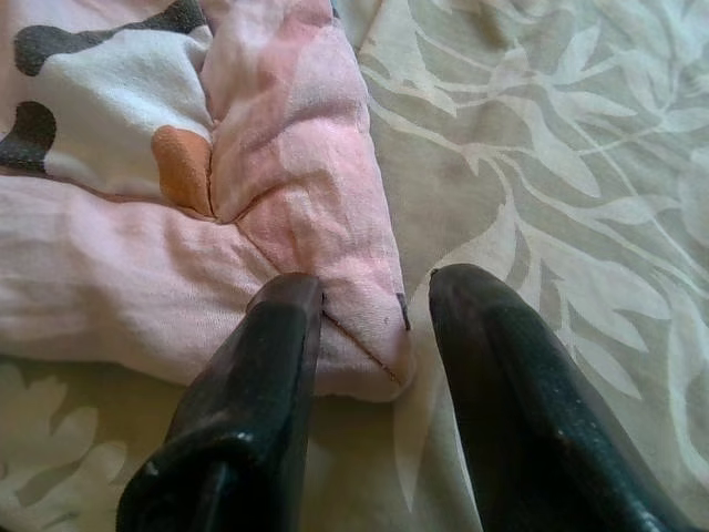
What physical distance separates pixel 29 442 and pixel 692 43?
26.6 centimetres

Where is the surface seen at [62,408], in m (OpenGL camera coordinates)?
(-0.077, -0.039, -0.119)

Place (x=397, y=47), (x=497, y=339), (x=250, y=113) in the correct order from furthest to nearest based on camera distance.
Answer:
(x=397, y=47) > (x=250, y=113) > (x=497, y=339)

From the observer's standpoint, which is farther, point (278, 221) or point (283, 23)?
point (283, 23)

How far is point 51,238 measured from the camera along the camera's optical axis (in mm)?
102

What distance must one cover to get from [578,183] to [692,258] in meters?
0.045

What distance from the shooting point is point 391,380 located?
0.104 meters

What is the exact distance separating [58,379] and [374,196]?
0.097 meters

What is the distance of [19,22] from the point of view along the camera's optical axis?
112 mm

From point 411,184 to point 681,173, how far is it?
101mm

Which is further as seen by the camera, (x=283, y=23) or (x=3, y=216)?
(x=283, y=23)

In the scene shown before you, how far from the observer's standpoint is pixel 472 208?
135 mm

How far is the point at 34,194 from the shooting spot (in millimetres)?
106

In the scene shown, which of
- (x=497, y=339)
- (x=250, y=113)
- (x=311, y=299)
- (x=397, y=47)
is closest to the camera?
(x=497, y=339)

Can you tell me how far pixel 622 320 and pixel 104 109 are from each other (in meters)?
0.157

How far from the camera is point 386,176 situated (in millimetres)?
132

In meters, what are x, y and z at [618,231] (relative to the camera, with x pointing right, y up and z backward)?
(0.087, 0.010, -0.141)

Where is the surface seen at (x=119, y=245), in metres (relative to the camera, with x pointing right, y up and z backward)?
(-0.054, 0.004, -0.104)

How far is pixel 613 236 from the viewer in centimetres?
14.0

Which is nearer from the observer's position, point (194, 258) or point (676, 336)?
point (194, 258)

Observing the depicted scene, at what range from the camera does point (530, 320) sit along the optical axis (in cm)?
7.2

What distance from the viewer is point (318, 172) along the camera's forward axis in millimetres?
112

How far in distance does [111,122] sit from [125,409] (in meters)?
0.075
